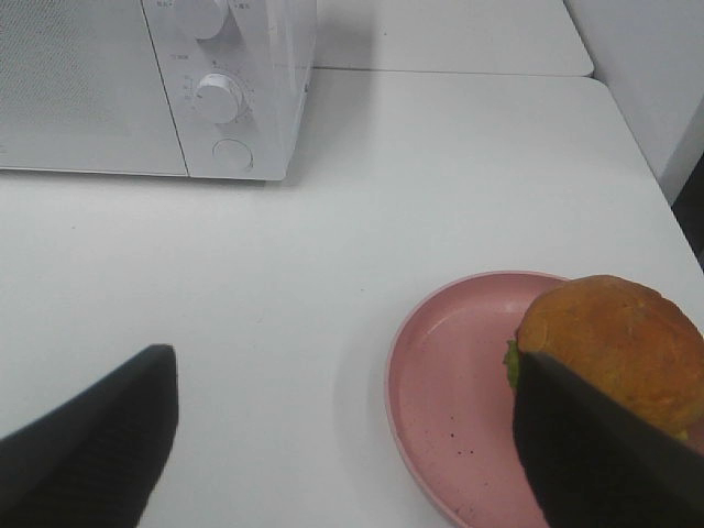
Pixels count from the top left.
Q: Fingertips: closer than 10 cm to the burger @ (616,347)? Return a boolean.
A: false
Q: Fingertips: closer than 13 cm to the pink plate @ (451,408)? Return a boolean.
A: false
